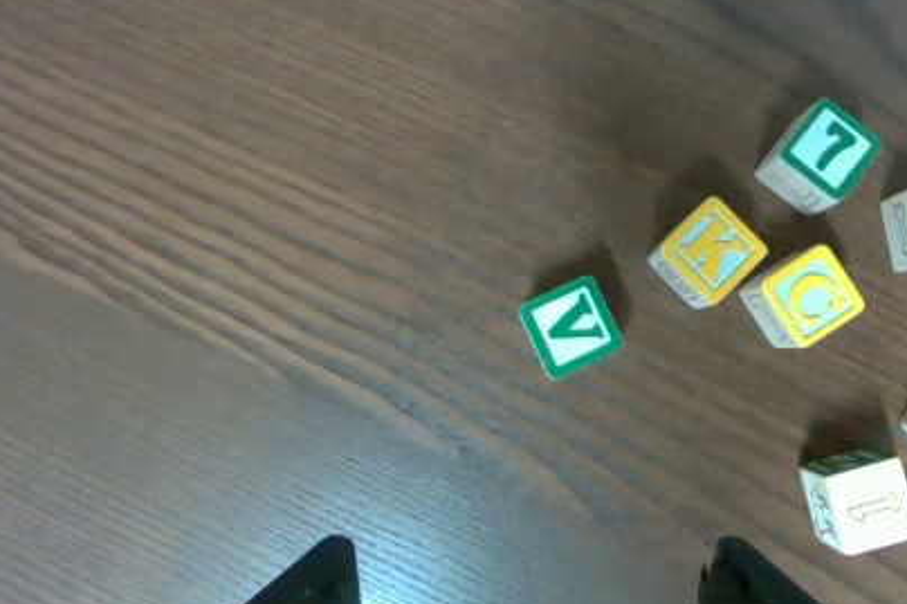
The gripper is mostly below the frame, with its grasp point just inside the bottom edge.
1. Please report the distance between the fingertips and the yellow-faced cube seen at (708, 254). Roughly is fine.
20 centimeters.
